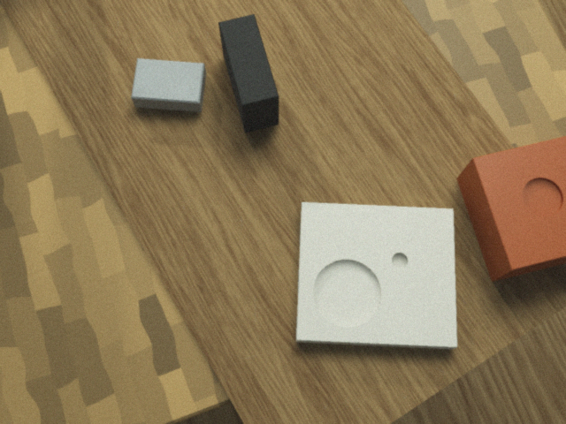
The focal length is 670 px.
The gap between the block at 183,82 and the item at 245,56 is 0.017 meters.
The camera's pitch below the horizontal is 74 deg.
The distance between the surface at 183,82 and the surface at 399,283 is 0.229 meters.
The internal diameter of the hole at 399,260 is 0.012 meters.
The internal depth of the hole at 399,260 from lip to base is 0.005 meters.
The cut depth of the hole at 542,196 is 0.004 meters.
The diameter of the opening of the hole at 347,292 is 0.050 meters.
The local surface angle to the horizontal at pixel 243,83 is 0 deg.
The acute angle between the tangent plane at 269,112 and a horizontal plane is 90 deg.
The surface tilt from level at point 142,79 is 0 deg.
